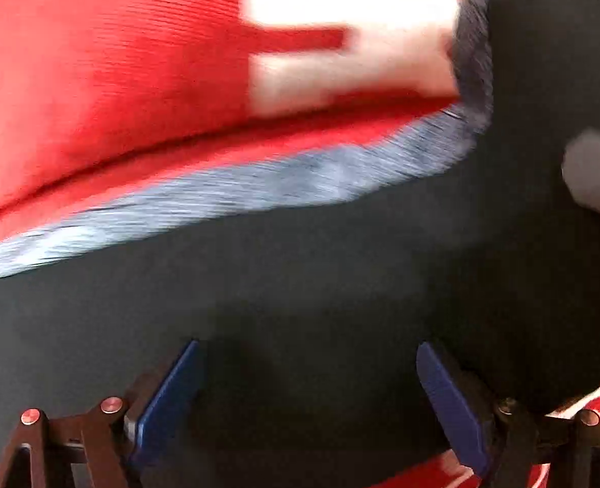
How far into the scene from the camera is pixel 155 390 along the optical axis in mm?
78

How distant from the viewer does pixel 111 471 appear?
0.150 ft

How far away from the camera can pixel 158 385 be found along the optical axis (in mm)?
80

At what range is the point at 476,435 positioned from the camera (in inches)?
2.31

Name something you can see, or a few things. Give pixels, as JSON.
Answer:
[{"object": "black pants", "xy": [306, 265]}]
